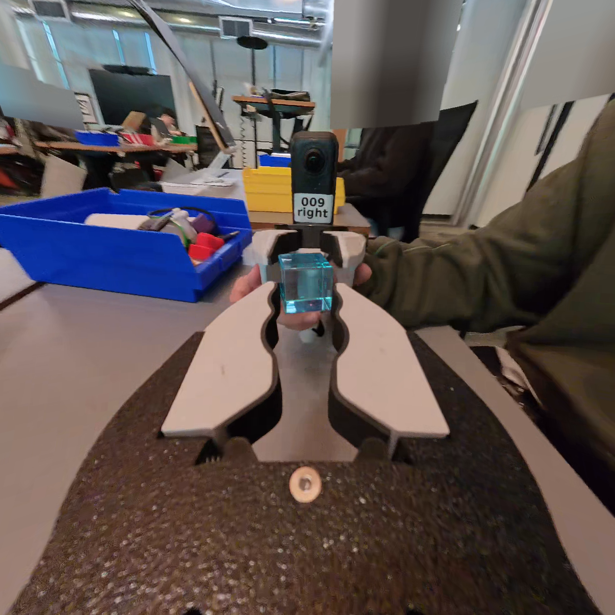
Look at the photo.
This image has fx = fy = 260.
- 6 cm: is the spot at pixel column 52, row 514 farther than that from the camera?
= yes
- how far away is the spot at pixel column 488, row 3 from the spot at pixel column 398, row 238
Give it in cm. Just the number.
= 361.2
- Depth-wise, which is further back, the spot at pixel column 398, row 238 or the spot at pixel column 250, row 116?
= spot at pixel column 250, row 116
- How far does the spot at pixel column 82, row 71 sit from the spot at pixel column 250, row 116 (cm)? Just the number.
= 474.0
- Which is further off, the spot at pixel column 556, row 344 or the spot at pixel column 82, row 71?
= spot at pixel column 82, row 71
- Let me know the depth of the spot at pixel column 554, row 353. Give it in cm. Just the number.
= 27.3
